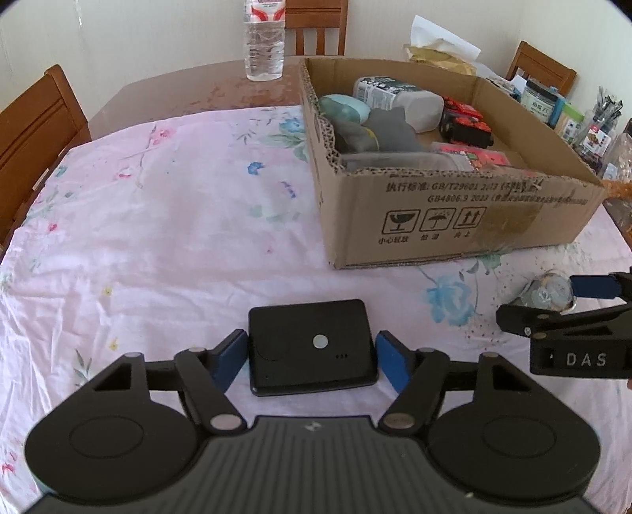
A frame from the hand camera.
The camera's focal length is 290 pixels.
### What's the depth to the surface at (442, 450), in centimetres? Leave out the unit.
4.7

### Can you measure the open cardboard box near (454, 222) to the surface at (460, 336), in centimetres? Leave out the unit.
7.0

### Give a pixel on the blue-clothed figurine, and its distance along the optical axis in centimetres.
no blue-clothed figurine in view

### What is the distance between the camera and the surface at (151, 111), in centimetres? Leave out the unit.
35.1

